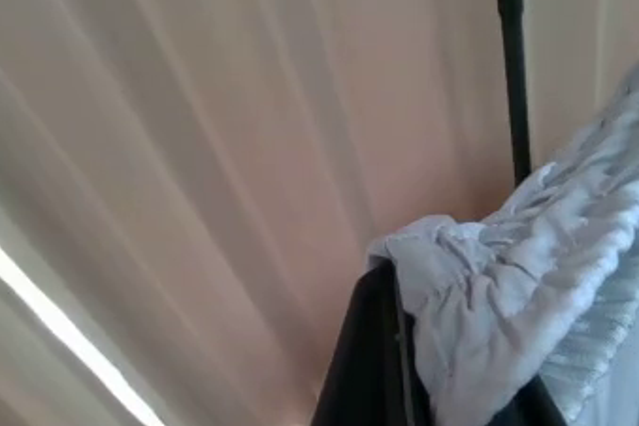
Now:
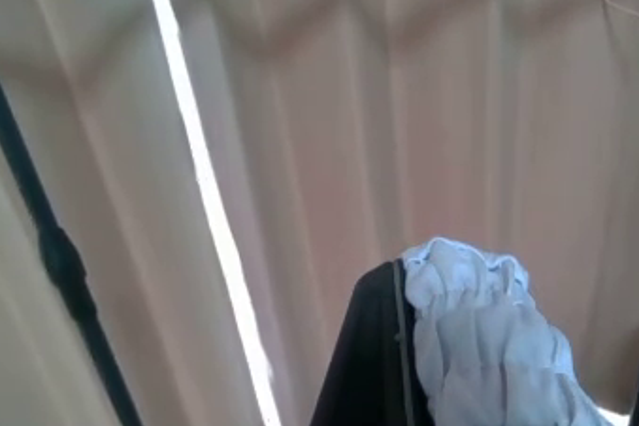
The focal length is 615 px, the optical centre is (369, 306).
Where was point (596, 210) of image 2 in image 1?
[429, 75]
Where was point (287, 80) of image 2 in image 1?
out of view
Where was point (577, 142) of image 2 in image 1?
[382, 1]
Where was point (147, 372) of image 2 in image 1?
out of view
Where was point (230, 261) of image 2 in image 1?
[4, 265]
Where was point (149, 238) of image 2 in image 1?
out of view
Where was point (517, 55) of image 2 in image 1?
out of view
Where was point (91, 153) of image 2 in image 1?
out of view
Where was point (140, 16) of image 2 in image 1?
out of view
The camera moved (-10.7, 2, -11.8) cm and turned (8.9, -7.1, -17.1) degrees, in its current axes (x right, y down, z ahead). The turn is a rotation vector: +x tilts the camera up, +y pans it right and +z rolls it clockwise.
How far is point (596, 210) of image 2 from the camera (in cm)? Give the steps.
In image 1: (429, 75)
Lens distortion: small
Without the rotation = (429, 75) rotated by (-8.9, 7.1, 17.1) degrees = (553, 211)
Parallax in x = 553 - 596 = -43 px
Pixels from centre = 553 - 369 = 184 px
Depth = (focal length · move right - pixels from centre · move ahead) / parallax = (615 · (-10.7) - 184 · (-11.8)) / (-43) = (-6580.5 - (-2171.2)) / (-43) = -4409.3 / (-43) = 102.5 cm
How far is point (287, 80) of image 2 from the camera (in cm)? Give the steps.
In image 1: out of view, so can't triangulate
Depth by eye ≈ 75.5 cm
